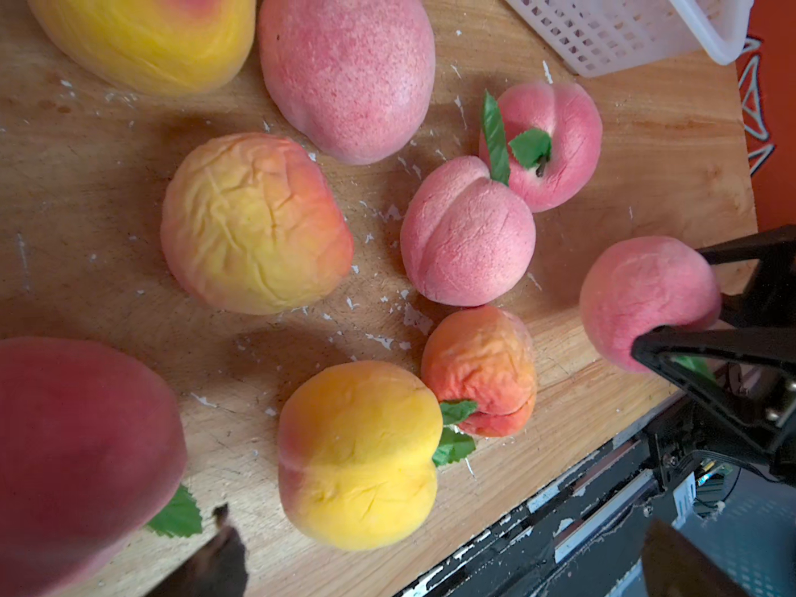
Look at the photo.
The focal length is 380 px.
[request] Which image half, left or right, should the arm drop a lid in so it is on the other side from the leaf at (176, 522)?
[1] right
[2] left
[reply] 1
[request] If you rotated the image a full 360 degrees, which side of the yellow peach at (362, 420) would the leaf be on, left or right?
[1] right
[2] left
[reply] 2
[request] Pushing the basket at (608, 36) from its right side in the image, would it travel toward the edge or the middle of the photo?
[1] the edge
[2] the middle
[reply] 2
